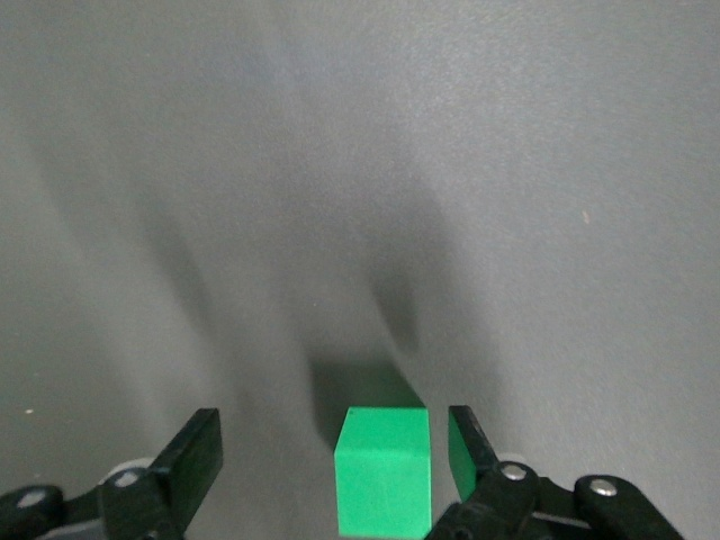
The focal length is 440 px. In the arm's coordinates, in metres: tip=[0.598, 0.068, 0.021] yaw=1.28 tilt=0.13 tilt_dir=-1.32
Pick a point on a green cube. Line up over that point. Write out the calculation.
Green cube: at (384, 470)
Where the gripper would land: (336, 439)
Offset right in the image ≈ 0.018 m
Offset up in the image ≈ -0.006 m
Image right, in the arm's axes = (cos(yaw), sin(yaw)) = (cos(1.28), sin(1.28)) = (0.287, 0.958)
Image up, in the arm's axes = (-sin(yaw), cos(yaw)) = (-0.958, 0.287)
Move = offset right × image right + offset up × image up = 0.018 × (0.287, 0.958) + (-0.006) × (-0.958, 0.287) = (0.011, 0.016) m
New position = tip + move = (0.598, 0.068) + (0.011, 0.016) = (0.609, 0.084) m
Distance to move = √(0.011² + 0.016²) = 0.019 m
Already lined up (within 0.02 m)? 0.019 < 0.02, so yes
